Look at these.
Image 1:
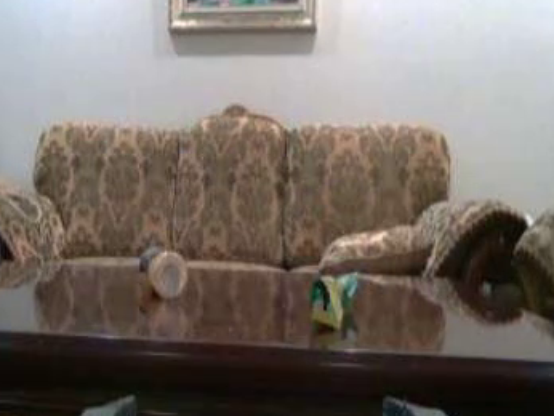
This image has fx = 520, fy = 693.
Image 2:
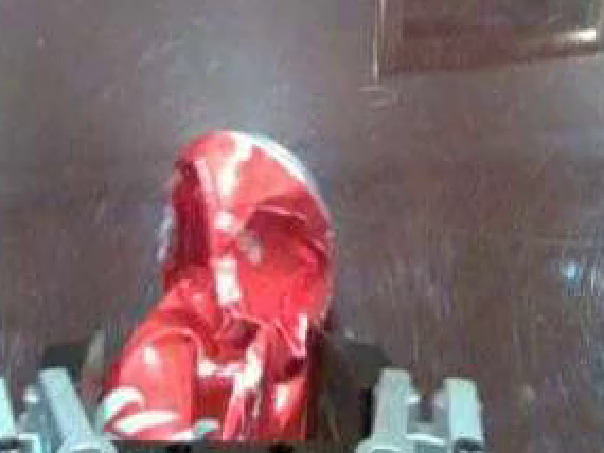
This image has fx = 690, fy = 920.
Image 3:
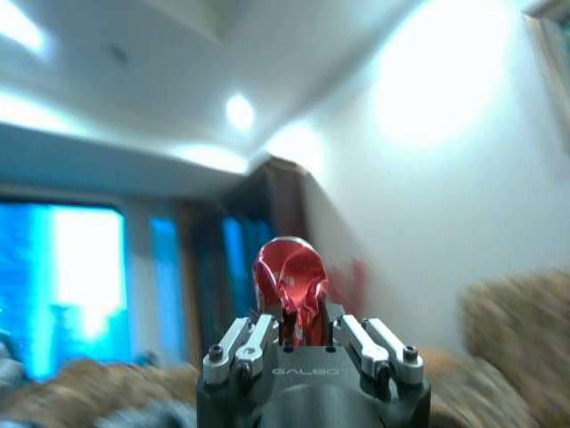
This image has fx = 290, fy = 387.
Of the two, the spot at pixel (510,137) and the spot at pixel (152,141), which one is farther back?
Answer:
The spot at pixel (152,141).
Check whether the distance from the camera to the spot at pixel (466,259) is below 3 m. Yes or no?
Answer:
Yes.
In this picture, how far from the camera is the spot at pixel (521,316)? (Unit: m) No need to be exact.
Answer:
1.0 m.
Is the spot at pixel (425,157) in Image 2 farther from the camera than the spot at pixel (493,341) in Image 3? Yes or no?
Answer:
No.
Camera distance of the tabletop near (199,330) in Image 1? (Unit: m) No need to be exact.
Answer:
0.7 m.
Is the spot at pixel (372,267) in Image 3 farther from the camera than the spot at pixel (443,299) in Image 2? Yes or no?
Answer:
Yes.
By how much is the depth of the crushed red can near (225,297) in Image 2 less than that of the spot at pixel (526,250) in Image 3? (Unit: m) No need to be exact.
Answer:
1.1 m.
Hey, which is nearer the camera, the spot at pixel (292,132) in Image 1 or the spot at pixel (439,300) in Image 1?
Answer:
The spot at pixel (439,300) in Image 1.
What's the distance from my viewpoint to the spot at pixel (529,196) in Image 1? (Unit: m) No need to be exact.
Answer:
2.6 m.
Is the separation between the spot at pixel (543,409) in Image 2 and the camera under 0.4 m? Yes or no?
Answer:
Yes.
